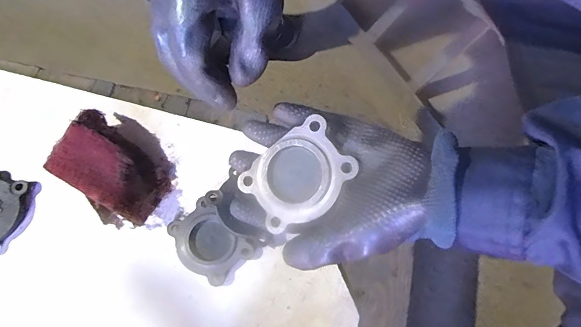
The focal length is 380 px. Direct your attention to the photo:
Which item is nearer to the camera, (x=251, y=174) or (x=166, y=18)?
(x=166, y=18)

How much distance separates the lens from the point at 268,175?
0.294 metres

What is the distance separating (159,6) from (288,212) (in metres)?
0.165

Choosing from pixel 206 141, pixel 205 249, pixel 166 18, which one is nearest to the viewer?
pixel 166 18

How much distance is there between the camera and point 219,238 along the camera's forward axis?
1.314ft

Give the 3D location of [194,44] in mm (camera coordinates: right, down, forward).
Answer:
(-60, -74, 236)

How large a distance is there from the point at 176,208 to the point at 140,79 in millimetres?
287

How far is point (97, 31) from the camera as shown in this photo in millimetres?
634

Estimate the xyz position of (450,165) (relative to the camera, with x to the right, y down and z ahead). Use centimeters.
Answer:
(9.8, 0.1, 23.2)

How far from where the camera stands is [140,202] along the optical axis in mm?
399

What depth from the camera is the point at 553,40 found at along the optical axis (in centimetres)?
32.1

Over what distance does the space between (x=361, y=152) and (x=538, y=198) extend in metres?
0.112

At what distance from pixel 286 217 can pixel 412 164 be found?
10.0cm

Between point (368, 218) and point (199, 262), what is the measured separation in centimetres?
21.5

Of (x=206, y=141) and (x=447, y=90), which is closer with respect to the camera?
(x=206, y=141)

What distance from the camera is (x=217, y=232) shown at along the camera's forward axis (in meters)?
0.402

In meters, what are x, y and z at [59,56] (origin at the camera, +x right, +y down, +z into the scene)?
(-0.375, -0.175, 0.614)

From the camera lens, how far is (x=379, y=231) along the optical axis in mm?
247

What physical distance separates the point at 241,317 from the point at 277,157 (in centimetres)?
19.2

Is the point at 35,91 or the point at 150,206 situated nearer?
the point at 150,206

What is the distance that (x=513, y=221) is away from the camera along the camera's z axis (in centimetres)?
22.0

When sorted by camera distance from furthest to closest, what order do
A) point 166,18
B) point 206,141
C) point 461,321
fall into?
point 461,321 > point 206,141 > point 166,18

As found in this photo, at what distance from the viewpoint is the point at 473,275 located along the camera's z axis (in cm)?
53.6
